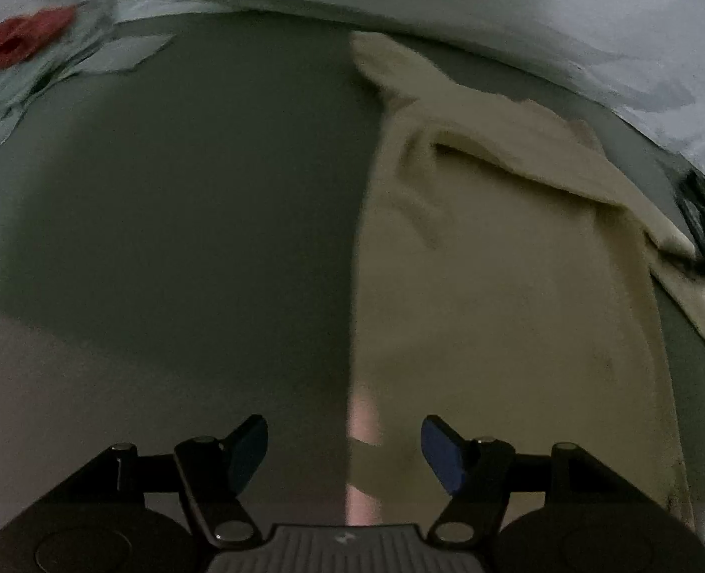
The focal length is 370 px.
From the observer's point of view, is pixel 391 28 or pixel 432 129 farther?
pixel 391 28

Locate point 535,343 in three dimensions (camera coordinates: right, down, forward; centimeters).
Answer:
(10.4, 3.0, 19.3)

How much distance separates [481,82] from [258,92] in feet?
0.856

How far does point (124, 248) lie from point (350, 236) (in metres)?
0.137

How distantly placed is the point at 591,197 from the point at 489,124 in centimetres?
11.0

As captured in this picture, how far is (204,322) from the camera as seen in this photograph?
0.593ft

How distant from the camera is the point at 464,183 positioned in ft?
0.819

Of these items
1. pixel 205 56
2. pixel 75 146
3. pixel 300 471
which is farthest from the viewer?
pixel 205 56

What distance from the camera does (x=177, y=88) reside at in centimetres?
27.8

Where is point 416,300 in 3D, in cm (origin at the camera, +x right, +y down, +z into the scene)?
(3.2, 0.7, 18.9)

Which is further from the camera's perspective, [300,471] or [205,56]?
[205,56]

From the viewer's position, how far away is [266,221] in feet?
0.720

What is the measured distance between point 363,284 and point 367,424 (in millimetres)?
68

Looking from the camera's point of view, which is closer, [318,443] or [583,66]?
[318,443]

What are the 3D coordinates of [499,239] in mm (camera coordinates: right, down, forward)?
(95, -32, 228)

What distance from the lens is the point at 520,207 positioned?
9.88 inches

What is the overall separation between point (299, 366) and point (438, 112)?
0.771 ft

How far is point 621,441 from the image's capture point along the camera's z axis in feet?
0.563

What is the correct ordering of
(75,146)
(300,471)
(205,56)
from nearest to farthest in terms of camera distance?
(300,471), (75,146), (205,56)

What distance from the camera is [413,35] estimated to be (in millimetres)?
421

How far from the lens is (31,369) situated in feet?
0.473

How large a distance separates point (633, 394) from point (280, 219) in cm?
25.6

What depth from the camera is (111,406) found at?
0.488 feet
